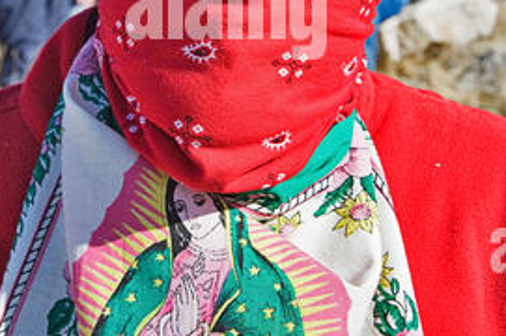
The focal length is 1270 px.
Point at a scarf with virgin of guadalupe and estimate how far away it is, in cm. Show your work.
Position in the image: (202, 295)
Endpoints: (4, 277), (419, 322)
Span in the image = sqrt((419 - 4)**2 + (322 - 277)**2) = 417 px
True span ~ 24.3 cm
Distance from the camera = focal length * true span / span in the image = 1270 * 24.3 / 417 = 74.0 cm
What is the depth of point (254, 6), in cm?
73.1
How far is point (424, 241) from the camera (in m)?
0.77
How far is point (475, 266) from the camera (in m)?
0.76
